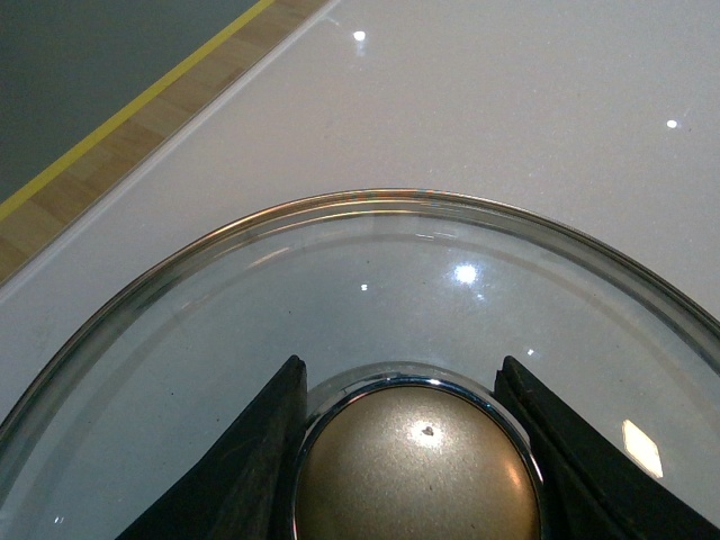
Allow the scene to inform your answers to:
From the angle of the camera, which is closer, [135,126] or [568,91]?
[568,91]

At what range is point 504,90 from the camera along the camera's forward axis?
0.785 ft

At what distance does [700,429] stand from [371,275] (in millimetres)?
122

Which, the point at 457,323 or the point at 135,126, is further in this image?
the point at 135,126

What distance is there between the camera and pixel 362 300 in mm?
179

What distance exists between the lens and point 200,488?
0.204 ft

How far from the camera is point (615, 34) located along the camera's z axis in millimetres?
258

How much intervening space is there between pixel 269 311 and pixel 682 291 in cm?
15.8

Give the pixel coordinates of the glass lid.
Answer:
[338,293]

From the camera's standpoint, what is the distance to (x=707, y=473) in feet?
0.447

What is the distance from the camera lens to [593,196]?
0.197 metres

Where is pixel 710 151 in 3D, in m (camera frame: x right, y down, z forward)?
(0.164, -0.059, 0.208)

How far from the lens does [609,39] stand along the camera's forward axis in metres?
0.256

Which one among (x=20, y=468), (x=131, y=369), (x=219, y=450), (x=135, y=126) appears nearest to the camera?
(x=219, y=450)

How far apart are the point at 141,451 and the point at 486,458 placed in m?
0.128

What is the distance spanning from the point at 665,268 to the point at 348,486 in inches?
6.39

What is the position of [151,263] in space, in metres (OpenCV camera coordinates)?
(-0.089, -0.006, 0.191)

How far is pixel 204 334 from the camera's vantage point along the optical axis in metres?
0.172
